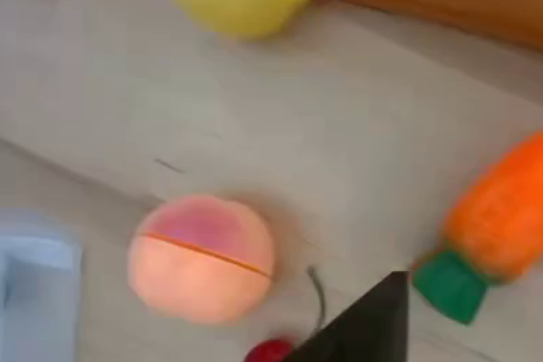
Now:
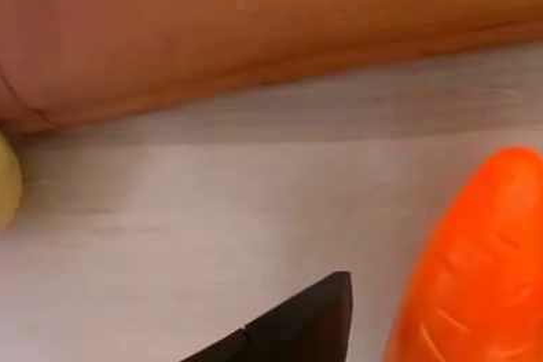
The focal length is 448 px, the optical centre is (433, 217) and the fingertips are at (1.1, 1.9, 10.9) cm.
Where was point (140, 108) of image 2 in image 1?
[379, 6]
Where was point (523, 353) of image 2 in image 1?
[541, 224]
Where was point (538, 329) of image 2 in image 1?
out of view
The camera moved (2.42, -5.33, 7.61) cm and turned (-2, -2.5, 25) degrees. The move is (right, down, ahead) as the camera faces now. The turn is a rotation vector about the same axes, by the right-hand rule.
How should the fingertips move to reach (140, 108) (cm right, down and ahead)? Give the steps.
Match in image 1: (379, 6)
Lens distortion: small
With the camera's turn undone = (379, 6) rotated by (2, 2.5, -25) degrees = (310, 28)
Parallax in x = 310 − 140 = 170 px
Pixels from centre = 310 − 433 = -123 px
Depth = (focal length × move right − pixels from centre × move ahead) / parallax = (448 × 2.42 − (-123) × 7.61) / 170 = (1084.16 − (-936.03)) / 170 = 2020.19 / 170 = 11.9 cm
Right of the camera ≈ -7.9 cm
Down from the camera ≈ -3.0 cm
From the fingertips = (right, down, depth) − fingertips = (-7.9, -3.0, 11.9) − (1.1, 1.9, 10.9) = (-9.0, -4.9, 1.0) cm
Is that point where the fingertips would close? no
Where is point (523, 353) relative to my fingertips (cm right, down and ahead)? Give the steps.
Match in image 1: (541, 224)
Lens distortion: small
With the camera's turn undone = (541, 224) rotated by (2, 2.5, -25) degrees = (551, 158)
Parallax in y = 158 − 353 = -195 px
Pixels from centre = 158 − 217 = -59 px
Depth = (focal length × move down − pixels from centre × move ahead) / parallax = (448 × (-5.33) − (-59) × 7.61) / (-195) = (-2387.84 − (-448.99)) / (-195) = -1938.85 / (-195) = 9.9 cm
Right of the camera = (x − centre x) × depth / focal length = (523 − 433) × 9.9 / 448 = 2.0 cm
Down from the camera = (y − centre y) × depth / focal length = (353 − 217) × 9.9 / 448 = 3.0 cm
From the fingertips = (right, down, depth) − fingertips = (2.0, 3.0, 9.9) − (1.1, 1.9, 10.9) = (0.9, 1.1, -1.0) cm
Is that point where the fingertips would close? yes
